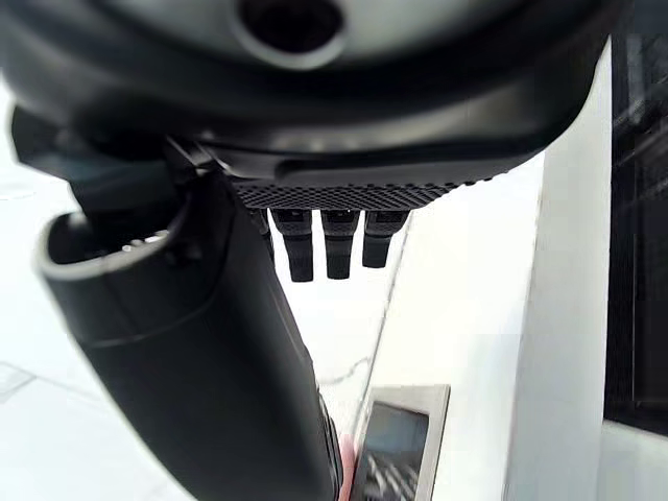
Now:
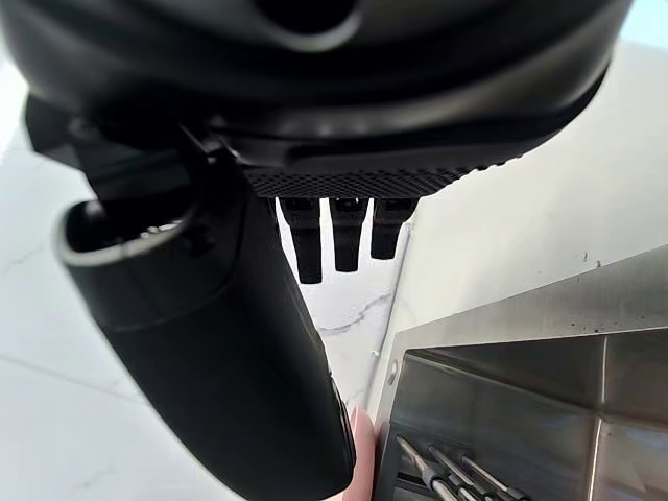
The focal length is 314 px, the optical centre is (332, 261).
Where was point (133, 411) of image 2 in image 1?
hidden
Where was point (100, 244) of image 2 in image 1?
on the gripper
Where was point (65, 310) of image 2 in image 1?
hidden
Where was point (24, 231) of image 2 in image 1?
hidden
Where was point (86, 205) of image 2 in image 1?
on the gripper
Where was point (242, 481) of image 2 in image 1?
on the gripper
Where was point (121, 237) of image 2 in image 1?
on the gripper
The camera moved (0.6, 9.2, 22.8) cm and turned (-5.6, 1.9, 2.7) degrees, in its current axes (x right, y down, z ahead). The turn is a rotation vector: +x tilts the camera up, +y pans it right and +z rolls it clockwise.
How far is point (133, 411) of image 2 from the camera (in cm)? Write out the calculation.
In image 1: hidden, so can't triangulate
Estimated depth ≈ 46.0 cm
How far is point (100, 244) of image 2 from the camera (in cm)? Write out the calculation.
In image 1: it moves with the camera, so can't triangulate
Estimated depth ≈ 5.0 cm
